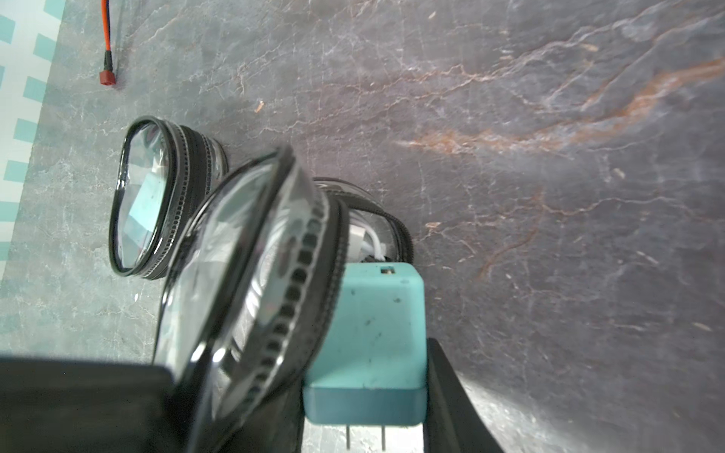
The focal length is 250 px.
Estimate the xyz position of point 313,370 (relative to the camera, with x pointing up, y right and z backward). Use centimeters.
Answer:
(-4.4, -1.3, -7.9)

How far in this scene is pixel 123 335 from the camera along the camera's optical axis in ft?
0.739

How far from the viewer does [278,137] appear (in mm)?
171

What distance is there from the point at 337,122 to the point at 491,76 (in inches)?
3.27

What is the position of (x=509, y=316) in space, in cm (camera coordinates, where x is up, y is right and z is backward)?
(-4.0, 6.8, -11.2)

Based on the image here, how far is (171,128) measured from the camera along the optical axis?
16.3 centimetres

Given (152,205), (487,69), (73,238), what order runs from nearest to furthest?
(487,69)
(152,205)
(73,238)

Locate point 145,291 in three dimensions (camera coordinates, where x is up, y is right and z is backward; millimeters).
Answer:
(-58, -181, -217)

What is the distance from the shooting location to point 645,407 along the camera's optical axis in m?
0.093

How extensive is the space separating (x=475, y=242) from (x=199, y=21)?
0.269m

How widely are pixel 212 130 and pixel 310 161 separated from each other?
9.7cm

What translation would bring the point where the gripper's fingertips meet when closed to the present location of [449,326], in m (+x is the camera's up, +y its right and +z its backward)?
(0.003, 0.044, -0.026)

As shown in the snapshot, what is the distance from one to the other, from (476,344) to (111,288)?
31.1cm

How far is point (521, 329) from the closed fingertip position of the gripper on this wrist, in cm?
7.3

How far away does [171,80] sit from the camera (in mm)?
224

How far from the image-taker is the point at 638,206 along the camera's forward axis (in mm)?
98

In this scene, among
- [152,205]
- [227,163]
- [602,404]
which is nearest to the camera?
[602,404]

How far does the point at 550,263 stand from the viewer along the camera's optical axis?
0.108 meters

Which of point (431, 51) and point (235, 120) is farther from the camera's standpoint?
point (235, 120)

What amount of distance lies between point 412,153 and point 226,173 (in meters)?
0.136

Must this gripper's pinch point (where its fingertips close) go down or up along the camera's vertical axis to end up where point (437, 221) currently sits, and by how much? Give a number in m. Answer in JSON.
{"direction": "up", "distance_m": 0.050}

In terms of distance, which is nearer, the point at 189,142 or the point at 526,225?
the point at 526,225

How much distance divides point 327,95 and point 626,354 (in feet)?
0.594

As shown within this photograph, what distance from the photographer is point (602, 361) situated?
99mm

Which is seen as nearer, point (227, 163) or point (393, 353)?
point (393, 353)

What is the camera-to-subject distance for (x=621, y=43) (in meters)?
0.103

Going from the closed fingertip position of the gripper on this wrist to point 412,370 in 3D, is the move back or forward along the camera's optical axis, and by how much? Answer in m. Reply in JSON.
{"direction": "back", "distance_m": 0.018}
